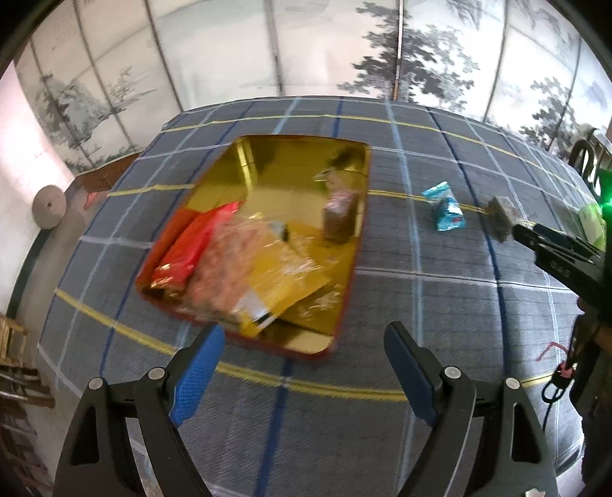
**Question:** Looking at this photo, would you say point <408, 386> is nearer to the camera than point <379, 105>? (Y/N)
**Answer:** Y.

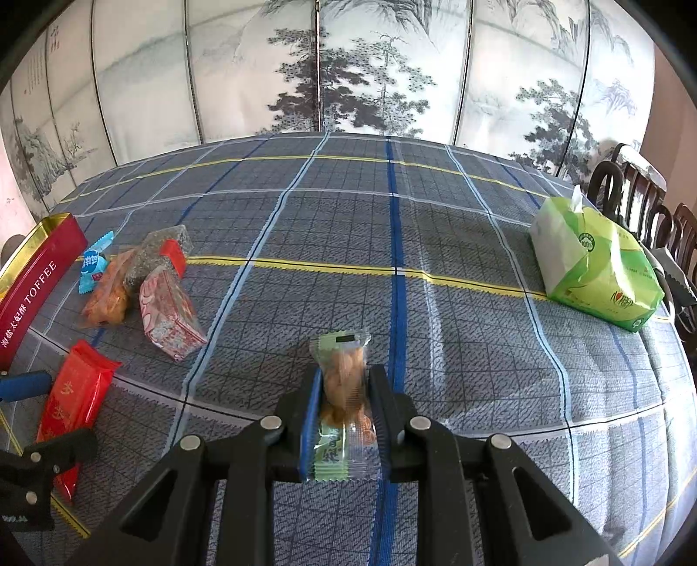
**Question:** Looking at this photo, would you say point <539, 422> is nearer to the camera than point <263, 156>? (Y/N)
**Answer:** Y.

